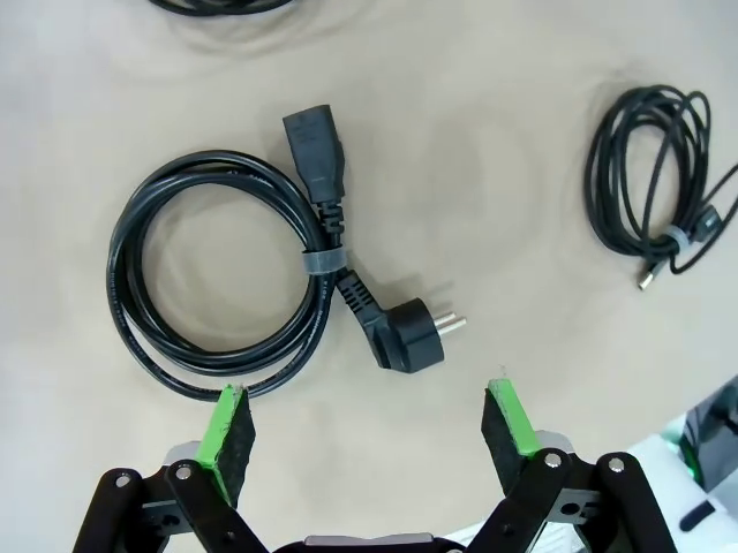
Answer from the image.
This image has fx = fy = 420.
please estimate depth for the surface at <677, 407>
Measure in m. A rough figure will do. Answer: It's about 0.32 meters away.
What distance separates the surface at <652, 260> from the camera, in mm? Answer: I'd say 246 millimeters.
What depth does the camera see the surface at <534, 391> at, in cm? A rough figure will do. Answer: 27 centimeters from the camera.
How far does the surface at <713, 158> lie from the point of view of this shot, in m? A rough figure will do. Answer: It's 0.25 meters away.
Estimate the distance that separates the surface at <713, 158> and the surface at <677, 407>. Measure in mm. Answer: Looks like 235 millimeters.
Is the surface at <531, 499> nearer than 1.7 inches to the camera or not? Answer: No.
